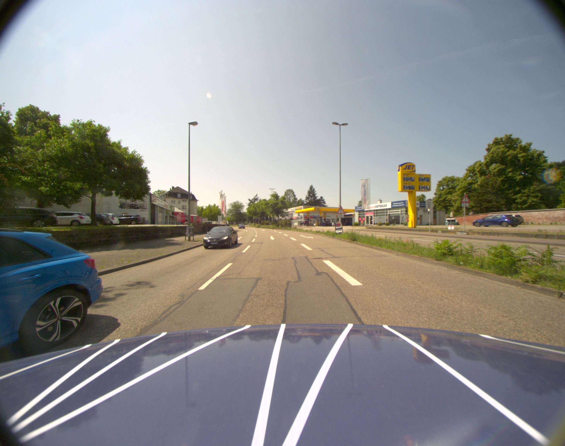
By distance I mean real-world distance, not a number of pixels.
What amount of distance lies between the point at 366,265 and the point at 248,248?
25.9 ft

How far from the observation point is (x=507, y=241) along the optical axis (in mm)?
12382

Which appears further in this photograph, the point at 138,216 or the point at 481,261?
the point at 138,216

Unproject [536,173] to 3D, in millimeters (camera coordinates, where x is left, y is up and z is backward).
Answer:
(-47833, 9763, -37445)

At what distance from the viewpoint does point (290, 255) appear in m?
9.82

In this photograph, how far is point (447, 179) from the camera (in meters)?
68.9

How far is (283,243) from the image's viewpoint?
15.7m

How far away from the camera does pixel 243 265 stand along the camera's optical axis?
7.87 m

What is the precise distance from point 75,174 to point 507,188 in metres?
65.8

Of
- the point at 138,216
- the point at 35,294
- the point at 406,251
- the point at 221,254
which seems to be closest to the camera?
the point at 35,294

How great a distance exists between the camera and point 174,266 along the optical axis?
26.3 ft

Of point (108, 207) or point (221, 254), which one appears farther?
point (108, 207)

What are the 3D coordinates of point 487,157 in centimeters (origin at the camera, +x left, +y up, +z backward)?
(-4385, 1455, -4256)

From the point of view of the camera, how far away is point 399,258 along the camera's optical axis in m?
8.43

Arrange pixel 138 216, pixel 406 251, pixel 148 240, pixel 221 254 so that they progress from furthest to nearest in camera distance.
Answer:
pixel 138 216 → pixel 148 240 → pixel 221 254 → pixel 406 251

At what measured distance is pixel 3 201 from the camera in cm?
876

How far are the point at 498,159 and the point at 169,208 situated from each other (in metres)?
74.6

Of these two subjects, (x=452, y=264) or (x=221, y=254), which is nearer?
(x=452, y=264)

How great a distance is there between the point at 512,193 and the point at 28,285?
203 ft

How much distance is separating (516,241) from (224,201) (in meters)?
42.8

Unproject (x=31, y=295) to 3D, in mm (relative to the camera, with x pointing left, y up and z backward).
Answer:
(2996, -832, -2355)

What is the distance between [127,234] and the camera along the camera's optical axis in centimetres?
1469

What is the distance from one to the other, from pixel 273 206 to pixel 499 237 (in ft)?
120
